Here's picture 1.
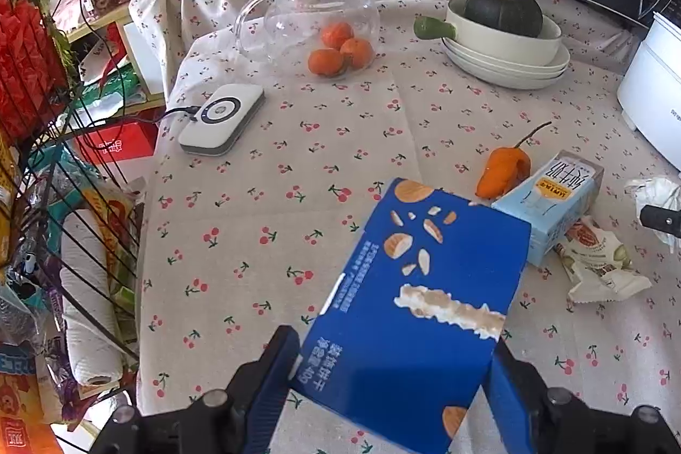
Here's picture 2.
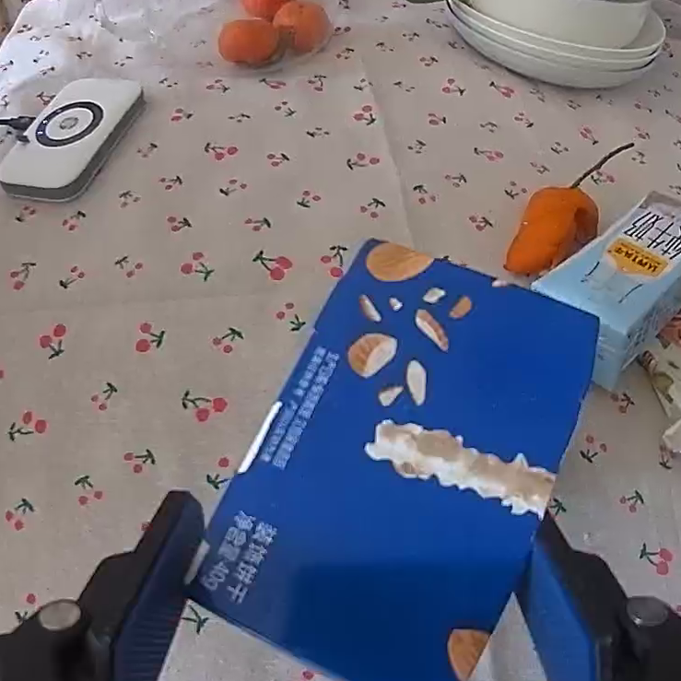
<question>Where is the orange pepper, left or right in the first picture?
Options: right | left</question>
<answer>right</answer>
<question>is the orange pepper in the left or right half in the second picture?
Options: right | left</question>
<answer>right</answer>
